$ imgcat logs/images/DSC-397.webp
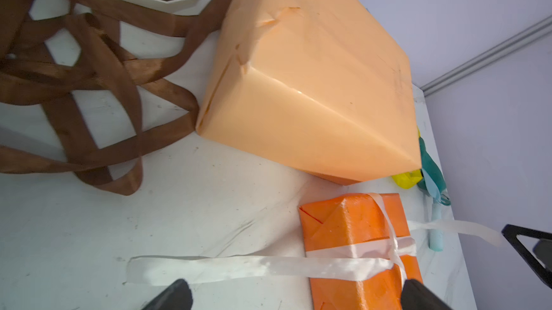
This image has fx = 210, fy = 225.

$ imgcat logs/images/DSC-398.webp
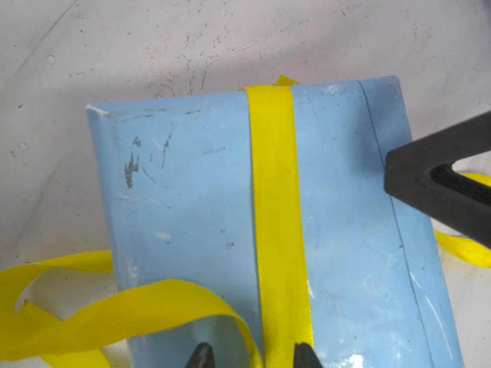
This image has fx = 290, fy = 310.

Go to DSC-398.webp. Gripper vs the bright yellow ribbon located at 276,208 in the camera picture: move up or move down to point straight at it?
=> up
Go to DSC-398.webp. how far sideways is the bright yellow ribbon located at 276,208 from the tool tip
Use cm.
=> right 0.7 cm
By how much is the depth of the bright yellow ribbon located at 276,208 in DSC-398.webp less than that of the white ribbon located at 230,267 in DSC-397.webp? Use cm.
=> 10.7 cm
